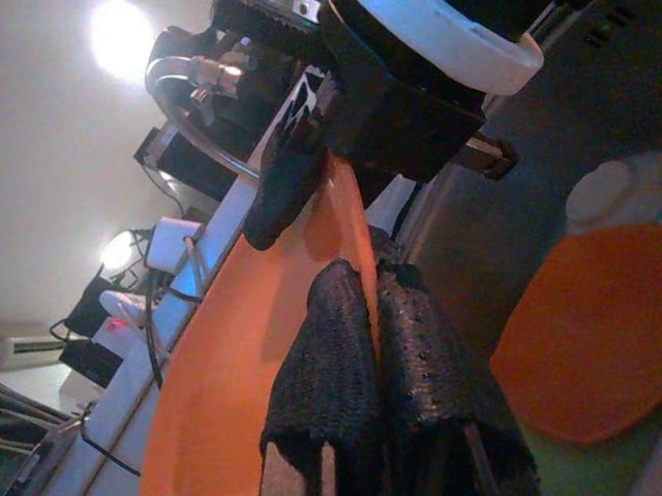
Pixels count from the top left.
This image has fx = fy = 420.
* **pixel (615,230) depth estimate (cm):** 37.1
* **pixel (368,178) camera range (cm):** 15.1
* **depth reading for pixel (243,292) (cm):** 21.3
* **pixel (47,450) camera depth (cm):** 44.4
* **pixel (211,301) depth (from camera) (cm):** 23.8
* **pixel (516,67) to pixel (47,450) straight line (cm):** 55.5
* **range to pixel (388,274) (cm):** 8.3
